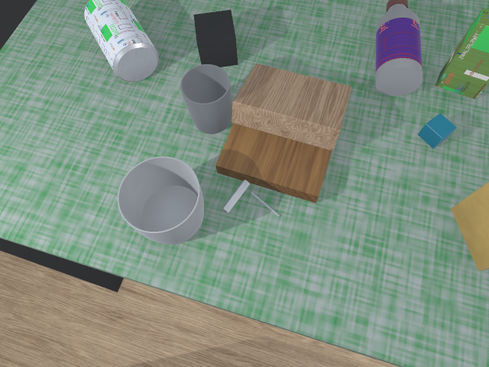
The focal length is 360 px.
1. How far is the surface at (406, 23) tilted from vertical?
85 degrees
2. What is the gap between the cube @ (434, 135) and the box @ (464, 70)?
0.064 metres
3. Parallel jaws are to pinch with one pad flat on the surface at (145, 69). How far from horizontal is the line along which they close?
0 degrees
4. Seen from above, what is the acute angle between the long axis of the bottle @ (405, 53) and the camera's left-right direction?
81 degrees
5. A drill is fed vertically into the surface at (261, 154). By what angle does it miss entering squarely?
0 degrees
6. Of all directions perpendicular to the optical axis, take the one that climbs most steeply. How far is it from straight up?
66 degrees
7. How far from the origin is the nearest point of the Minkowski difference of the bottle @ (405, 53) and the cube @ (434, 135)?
0.047 metres
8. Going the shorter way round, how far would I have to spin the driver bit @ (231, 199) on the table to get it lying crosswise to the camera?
55 degrees
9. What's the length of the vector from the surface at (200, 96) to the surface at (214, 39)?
0.079 metres
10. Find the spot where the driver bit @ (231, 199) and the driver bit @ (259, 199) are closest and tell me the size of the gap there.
0.007 metres
